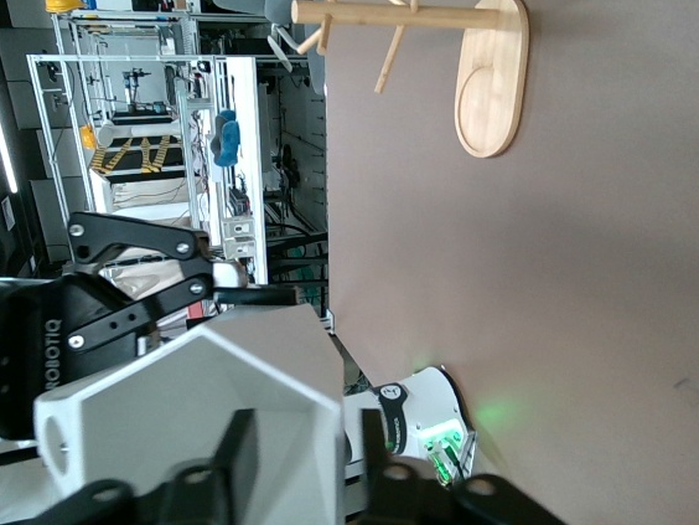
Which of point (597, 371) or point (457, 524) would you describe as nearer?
point (457, 524)

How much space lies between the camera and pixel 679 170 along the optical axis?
463mm

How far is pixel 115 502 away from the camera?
0.104 meters

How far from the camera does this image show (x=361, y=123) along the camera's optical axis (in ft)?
3.708

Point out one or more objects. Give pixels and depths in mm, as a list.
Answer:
- cup (187, 417): 166 mm

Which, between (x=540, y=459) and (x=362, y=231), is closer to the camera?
(x=540, y=459)

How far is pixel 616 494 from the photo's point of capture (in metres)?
0.589

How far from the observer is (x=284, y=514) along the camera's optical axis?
0.155 metres

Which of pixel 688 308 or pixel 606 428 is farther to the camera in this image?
pixel 606 428

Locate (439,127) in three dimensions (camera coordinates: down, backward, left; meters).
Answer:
(-0.234, -0.831, -0.155)

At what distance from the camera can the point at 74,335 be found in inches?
8.91

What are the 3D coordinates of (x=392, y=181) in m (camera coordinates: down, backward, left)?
(-0.172, -1.027, -0.091)

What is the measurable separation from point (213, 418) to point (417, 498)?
0.284 ft

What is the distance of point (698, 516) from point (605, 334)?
0.645 ft

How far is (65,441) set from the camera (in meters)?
0.167

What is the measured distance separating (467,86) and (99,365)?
2.151 ft

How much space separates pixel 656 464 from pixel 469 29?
60.7 cm

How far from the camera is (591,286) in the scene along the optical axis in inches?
22.76
